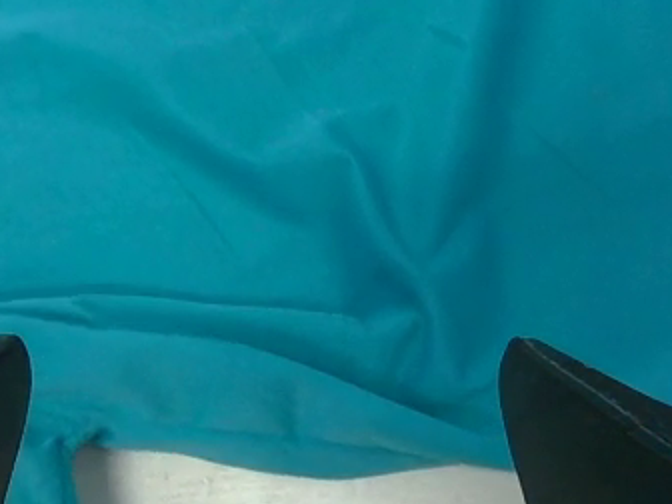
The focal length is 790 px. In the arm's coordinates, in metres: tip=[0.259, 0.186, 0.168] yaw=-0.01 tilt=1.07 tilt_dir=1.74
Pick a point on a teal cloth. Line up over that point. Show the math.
Teal cloth: pixel (275, 89)
Going straight down, the gripper lands at: (383, 363)
Offset right in the picture: about -0.044 m
Offset up in the picture: about 0.117 m
Picture right, in the arm's axes = (cos(yaw), sin(yaw)) = (cos(-0.01), sin(-0.01)) = (1.000, -0.010)
Picture up, in the arm's axes = (-sin(yaw), cos(yaw)) = (0.010, 1.000)
Move = offset right * picture right + offset up * picture up = -0.044 * (1.000, -0.010) + 0.117 * (0.010, 1.000) = (-0.043, 0.117) m
Goal = tip + move = (0.259, 0.186) + (-0.043, 0.117) = (0.216, 0.303) m
Length of the move = sqrt((-0.043)^2 + 0.117^2) = 0.125 m
Lined up before the move (within 0.02 m)? 0.125 >= 0.02, so no
